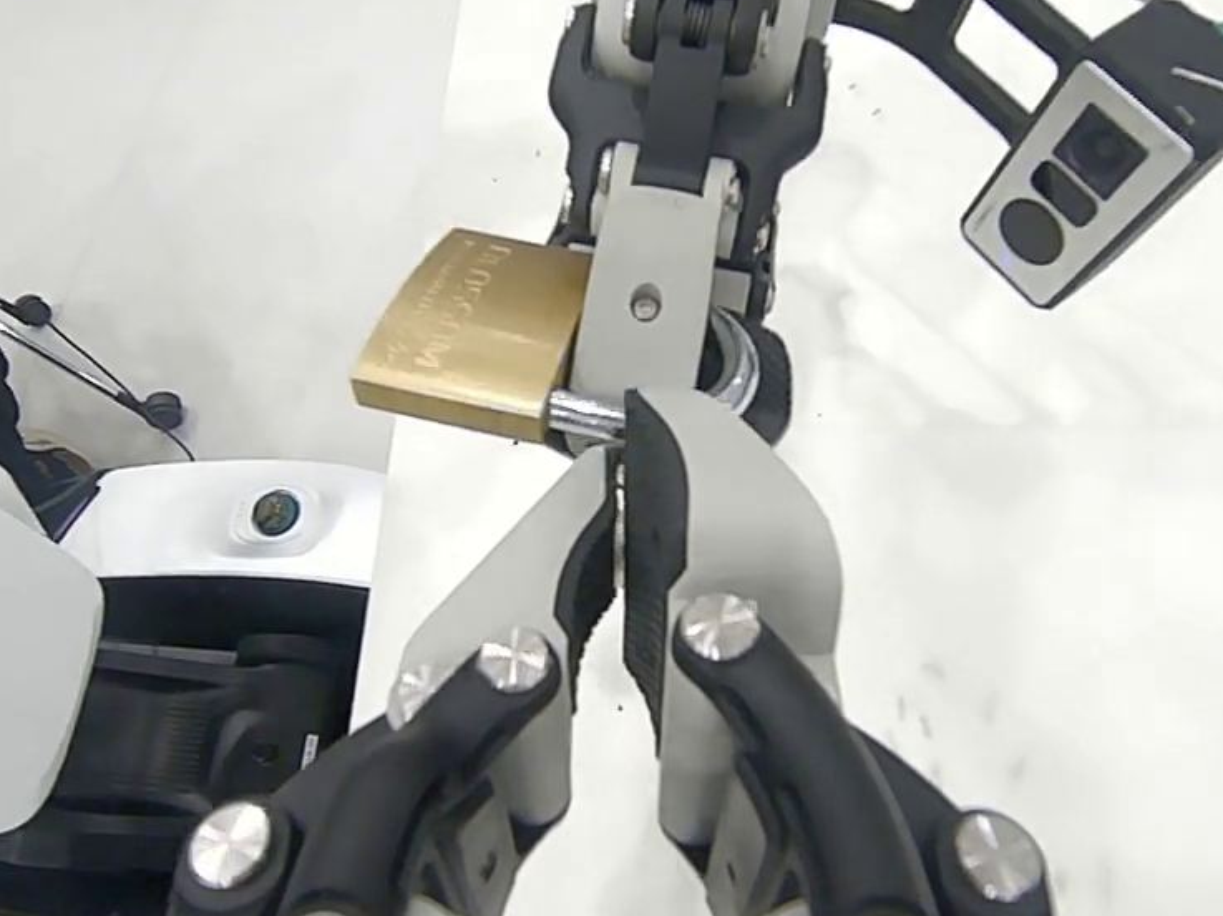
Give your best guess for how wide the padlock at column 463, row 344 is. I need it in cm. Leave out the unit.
3.5
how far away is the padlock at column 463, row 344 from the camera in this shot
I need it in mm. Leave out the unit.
142
